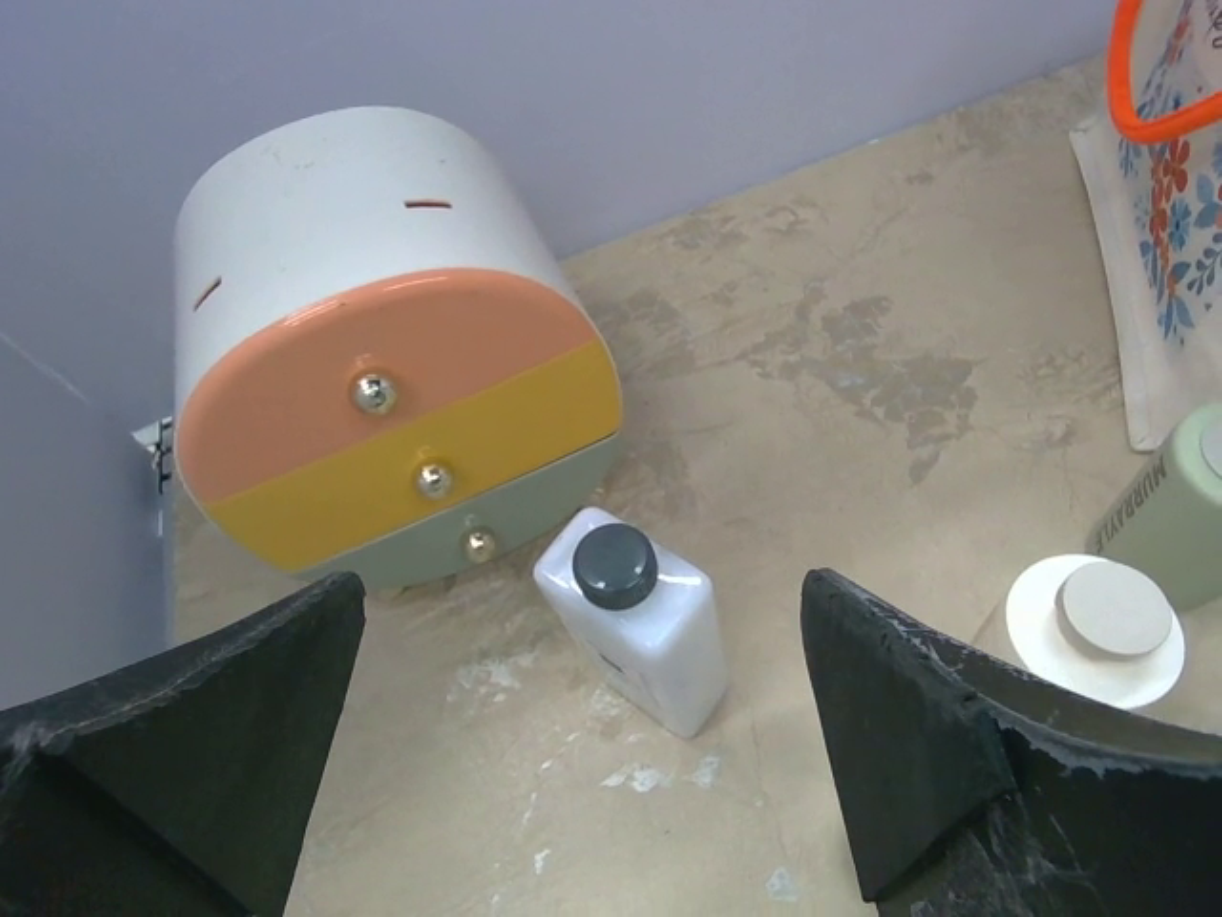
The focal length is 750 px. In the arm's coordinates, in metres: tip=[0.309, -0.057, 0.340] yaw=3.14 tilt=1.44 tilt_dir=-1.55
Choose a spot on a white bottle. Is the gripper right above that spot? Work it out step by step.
White bottle: at (631, 600)
Spot straight below the gripper: (704, 837)
Gap right in the picture ≈ -0.013 m
Gap up in the picture ≈ 0.066 m
Picture right, in the arm's axes = (cos(yaw), sin(yaw)) = (cos(3.14), sin(3.14)) = (-1.000, 0.002)
Picture up, in the arm's axes = (-sin(yaw), cos(yaw)) = (-0.002, -1.000)
Move = gap right × picture right + gap up × picture up = -0.013 × (-1.000, 0.002) + 0.066 × (-0.002, -1.000) = (0.013, -0.066) m
New position = tip + move = (0.309, -0.057) + (0.013, -0.066) = (0.322, -0.123) m
Length of the move = √(0.013² + (-0.066)²) = 0.067 m
Lined up (within 0.02 m)? 0.067 ≥ 0.02, so no
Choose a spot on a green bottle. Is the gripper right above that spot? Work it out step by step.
Green bottle: at (1159, 526)
Spot straight below the gripper: (704, 837)
Gap right in the picture ≈ 0.253 m
Gap up in the picture ≈ 0.124 m
Picture right, in the arm's axes = (cos(yaw), sin(yaw)) = (cos(3.14), sin(3.14)) = (-1.000, 0.002)
Picture up, in the arm's axes = (-sin(yaw), cos(yaw)) = (-0.002, -1.000)
Move = gap right × picture right + gap up × picture up = 0.253 × (-1.000, 0.002) + 0.124 × (-0.002, -1.000) = (-0.253, -0.123) m
New position = tip + move = (0.309, -0.057) + (-0.253, -0.123) = (0.056, -0.180) m
Length of the move = √((-0.253)² + (-0.123)²) = 0.281 m
Lined up (within 0.02 m)? 0.281 ≥ 0.02, so no
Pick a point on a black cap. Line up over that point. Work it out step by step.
Black cap: at (613, 558)
Spot straight below the gripper: (704, 837)
Gap right in the picture ≈ -0.018 m
Gap up in the picture ≈ 0.081 m
Picture right, in the arm's axes = (cos(yaw), sin(yaw)) = (cos(3.14), sin(3.14)) = (-1.000, 0.002)
Picture up, in the arm's axes = (-sin(yaw), cos(yaw)) = (-0.002, -1.000)
Move = gap right × picture right + gap up × picture up = -0.018 × (-1.000, 0.002) + 0.081 × (-0.002, -1.000) = (0.018, -0.081) m
New position = tip + move = (0.309, -0.057) + (0.018, -0.081) = (0.327, -0.138) m
Length of the move = √(0.018² + (-0.081)²) = 0.083 m
Lined up to begin with (within 0.02 m)? 0.083 ≥ 0.02, so no
